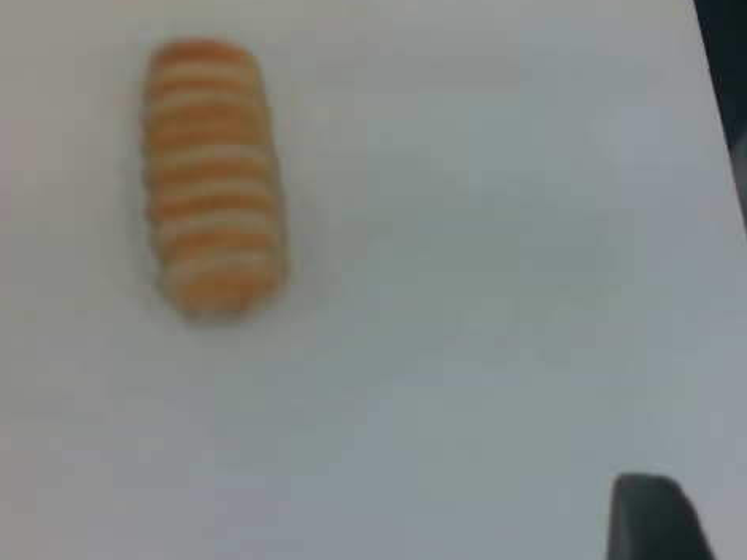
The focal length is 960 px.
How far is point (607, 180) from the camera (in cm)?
53.2
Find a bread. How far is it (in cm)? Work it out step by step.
Location: (215, 213)
Opposite edges: (202, 41), (224, 315)
Apparent span = sqrt((224 - 202)^2 + (315 - 41)^2) = 275 px
Real span ≈ 13.9 cm
Depth = focal length * real span / apparent span = 960 * 13.9 / 275 = 48.5 cm
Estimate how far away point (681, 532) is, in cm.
10.7
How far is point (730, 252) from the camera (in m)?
0.53
